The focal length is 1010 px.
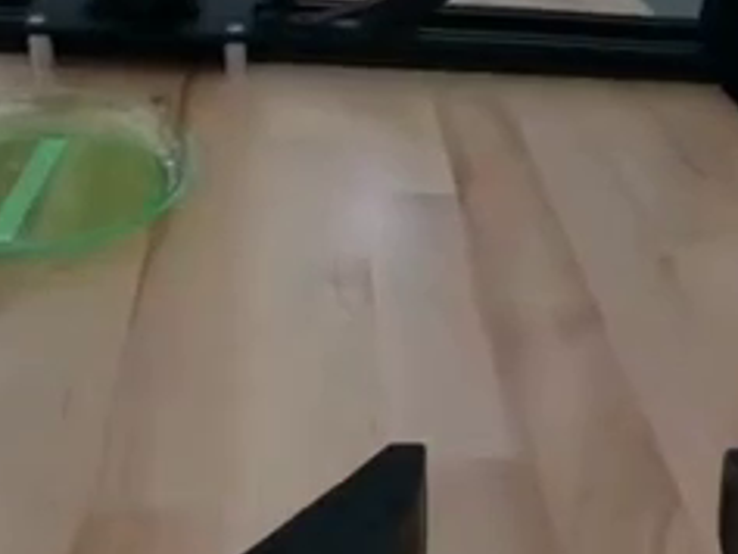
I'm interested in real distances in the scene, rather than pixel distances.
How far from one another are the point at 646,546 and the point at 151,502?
0.503ft

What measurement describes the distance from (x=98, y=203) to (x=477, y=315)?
0.182 m

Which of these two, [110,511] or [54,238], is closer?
[110,511]

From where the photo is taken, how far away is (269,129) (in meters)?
0.551

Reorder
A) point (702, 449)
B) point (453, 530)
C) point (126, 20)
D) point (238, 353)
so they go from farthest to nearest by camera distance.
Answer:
point (126, 20)
point (238, 353)
point (702, 449)
point (453, 530)

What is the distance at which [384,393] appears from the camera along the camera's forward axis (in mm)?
364

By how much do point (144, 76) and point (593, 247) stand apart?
0.287 meters

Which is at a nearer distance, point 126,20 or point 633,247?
point 633,247

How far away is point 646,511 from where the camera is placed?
317 mm

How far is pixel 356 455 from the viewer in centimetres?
33.5

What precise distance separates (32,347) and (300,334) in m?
0.095

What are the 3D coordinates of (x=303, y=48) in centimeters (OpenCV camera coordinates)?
(-3.7, -13.8, 63.1)

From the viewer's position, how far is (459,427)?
34.9 centimetres

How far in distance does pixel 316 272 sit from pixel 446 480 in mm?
132

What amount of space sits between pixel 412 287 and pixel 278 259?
0.059 m

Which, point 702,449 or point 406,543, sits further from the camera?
point 702,449

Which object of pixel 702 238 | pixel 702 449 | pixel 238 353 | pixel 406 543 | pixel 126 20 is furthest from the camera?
pixel 126 20

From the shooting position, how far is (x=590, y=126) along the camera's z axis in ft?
1.899

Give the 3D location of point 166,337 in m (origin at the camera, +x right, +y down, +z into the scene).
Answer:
(-0.074, 0.023, 0.387)

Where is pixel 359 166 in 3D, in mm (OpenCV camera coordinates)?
(-3, -55, 517)

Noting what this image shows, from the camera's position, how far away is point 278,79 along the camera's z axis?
607 millimetres

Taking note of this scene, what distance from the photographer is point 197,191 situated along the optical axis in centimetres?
48.5

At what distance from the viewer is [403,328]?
15.73 inches
